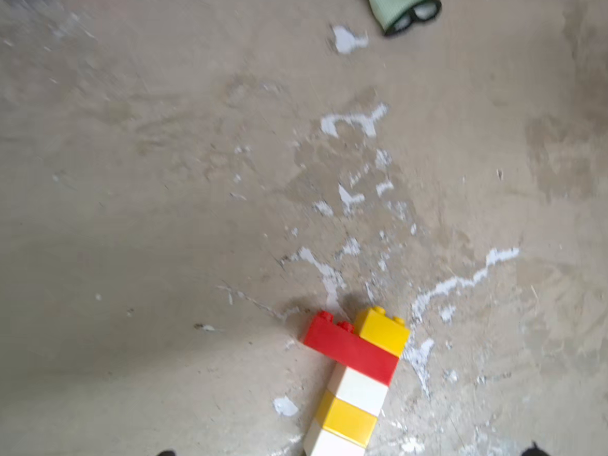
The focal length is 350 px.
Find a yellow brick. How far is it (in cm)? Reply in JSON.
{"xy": [384, 332], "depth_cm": 23.5}
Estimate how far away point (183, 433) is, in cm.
22.4
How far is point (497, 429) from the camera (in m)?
0.282
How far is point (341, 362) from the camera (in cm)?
22.5
